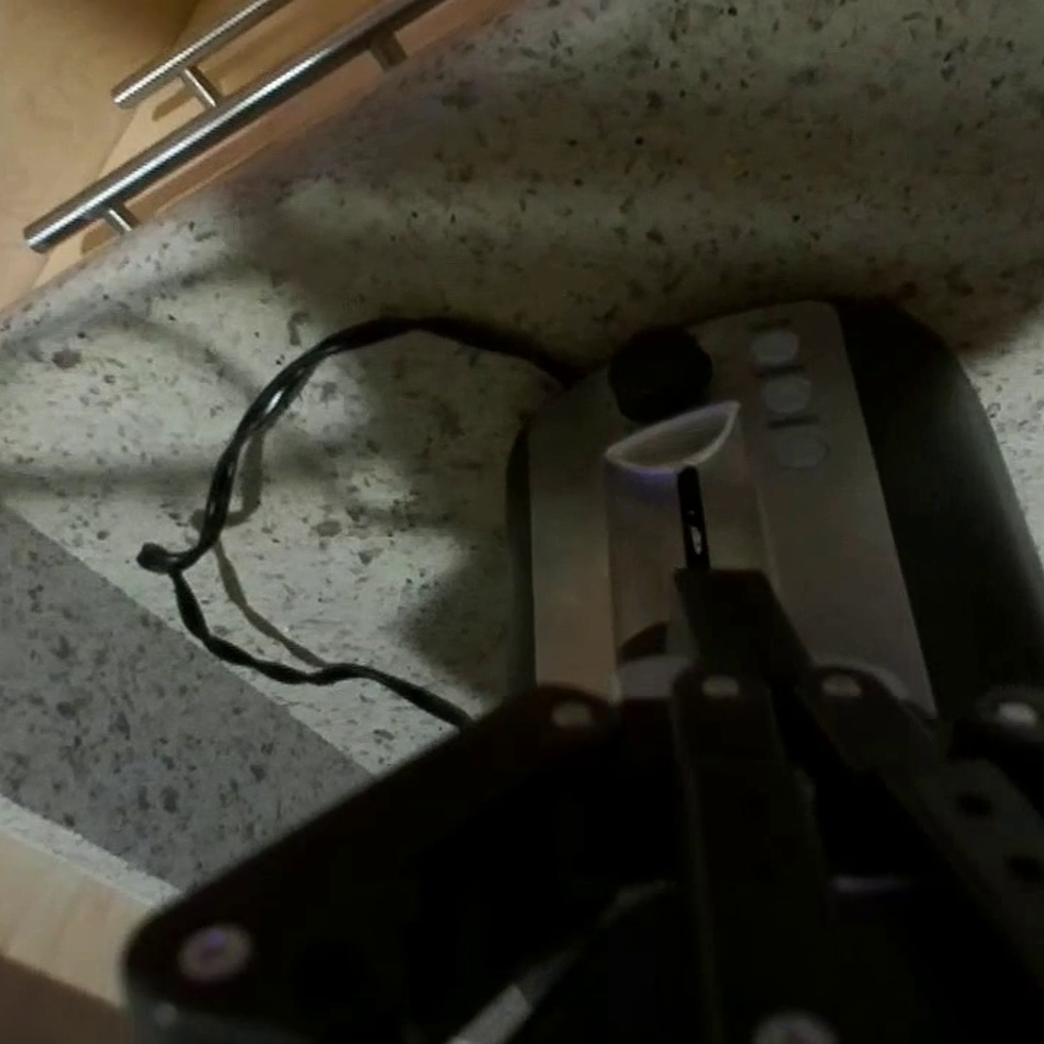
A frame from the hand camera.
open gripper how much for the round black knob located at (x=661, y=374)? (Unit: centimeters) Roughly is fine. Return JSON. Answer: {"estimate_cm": 3}
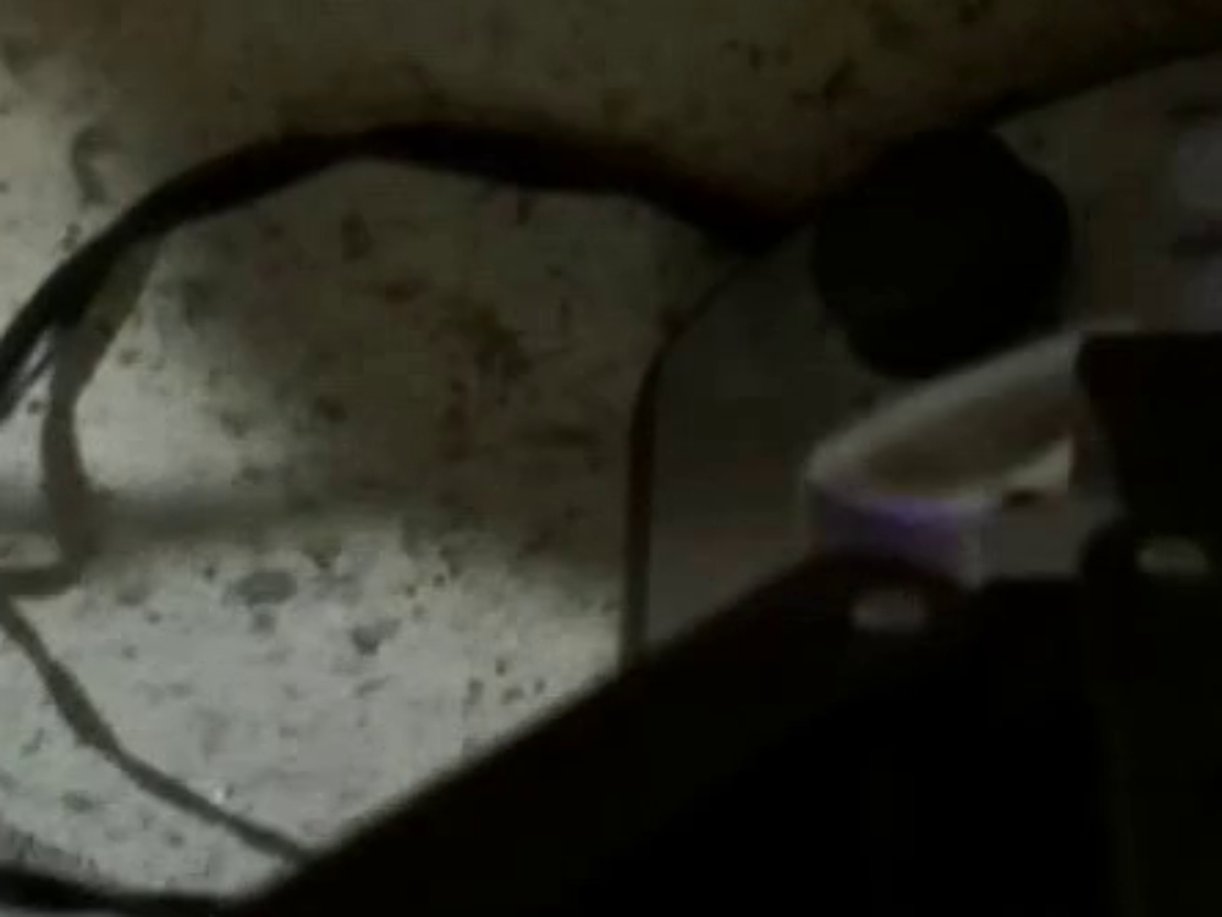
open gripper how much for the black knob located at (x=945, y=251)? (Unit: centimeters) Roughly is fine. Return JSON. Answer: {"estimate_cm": 3}
